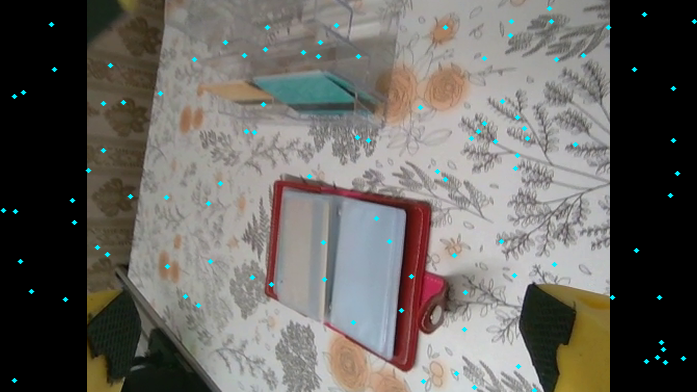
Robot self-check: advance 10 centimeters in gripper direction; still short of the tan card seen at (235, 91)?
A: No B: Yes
B: Yes
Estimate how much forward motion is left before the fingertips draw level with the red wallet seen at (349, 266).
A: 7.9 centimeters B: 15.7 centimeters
B: 15.7 centimeters
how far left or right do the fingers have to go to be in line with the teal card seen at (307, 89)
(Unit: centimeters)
Left 1.2 centimeters
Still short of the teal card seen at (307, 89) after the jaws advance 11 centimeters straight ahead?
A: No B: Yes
B: Yes
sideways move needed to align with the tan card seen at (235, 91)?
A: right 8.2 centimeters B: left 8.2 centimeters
B: left 8.2 centimeters
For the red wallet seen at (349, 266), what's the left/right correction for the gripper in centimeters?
Right 1.7 centimeters
